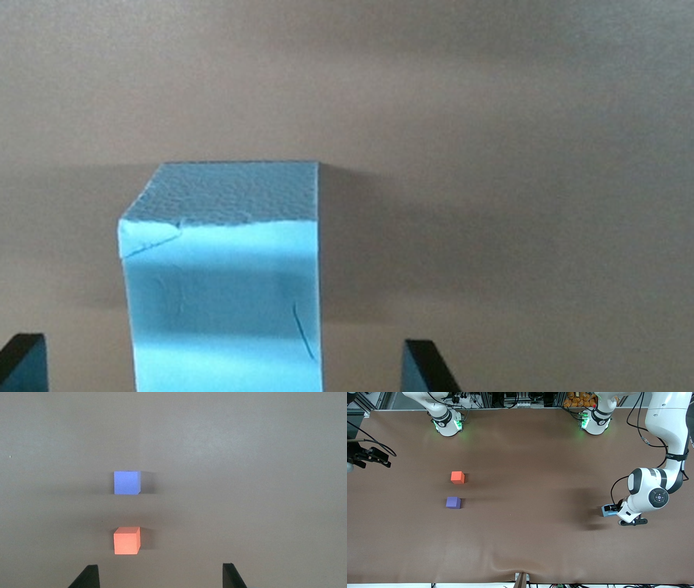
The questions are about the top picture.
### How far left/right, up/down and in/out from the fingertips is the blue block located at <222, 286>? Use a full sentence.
Your fingertips get to the blue block located at <222, 286> if you move the hand 0.2 cm left, 1.9 cm up and 1.7 cm forward.

